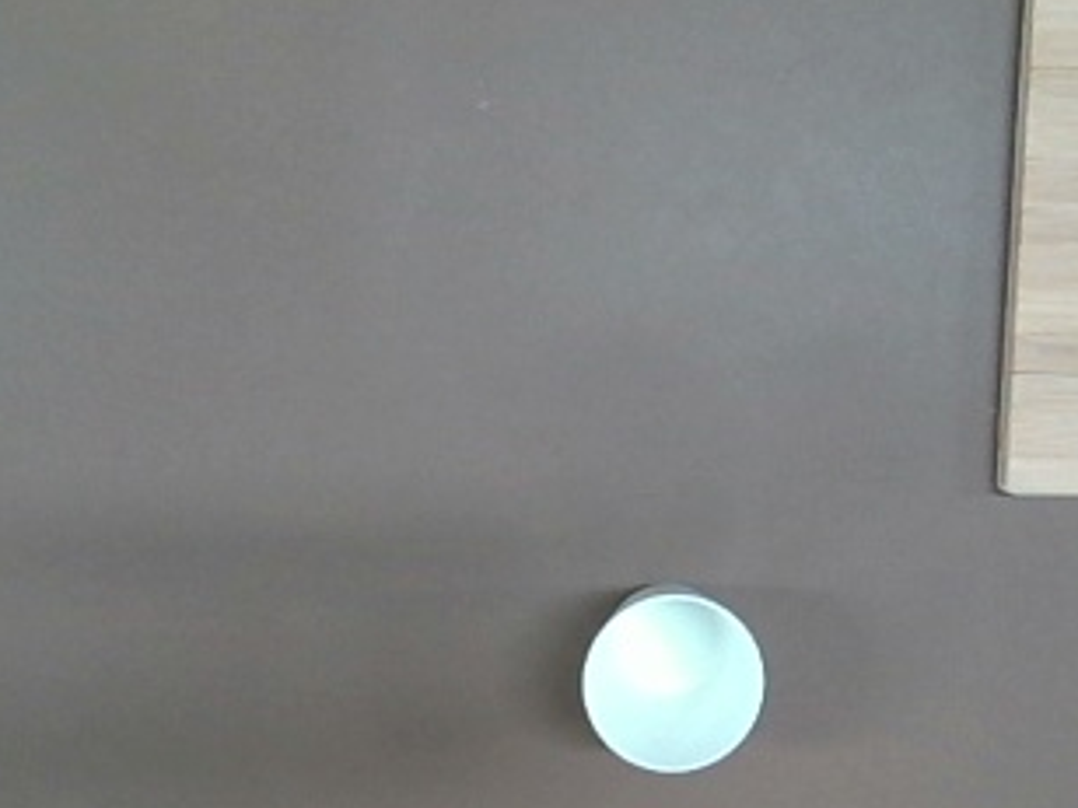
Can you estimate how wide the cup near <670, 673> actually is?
0.080 meters wide.
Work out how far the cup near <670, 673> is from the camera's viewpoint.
It's about 0.606 meters away.
